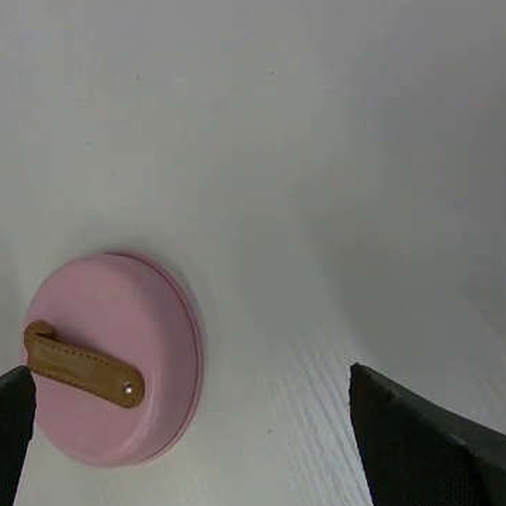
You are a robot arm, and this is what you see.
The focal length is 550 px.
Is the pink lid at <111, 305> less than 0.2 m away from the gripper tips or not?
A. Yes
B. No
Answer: A
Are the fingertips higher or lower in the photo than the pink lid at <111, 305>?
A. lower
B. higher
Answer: A
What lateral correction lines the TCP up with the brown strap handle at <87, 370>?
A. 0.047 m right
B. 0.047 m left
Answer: B
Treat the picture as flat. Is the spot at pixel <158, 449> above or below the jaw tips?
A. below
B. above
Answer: A
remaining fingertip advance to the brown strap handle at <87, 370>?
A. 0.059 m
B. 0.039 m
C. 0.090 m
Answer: A
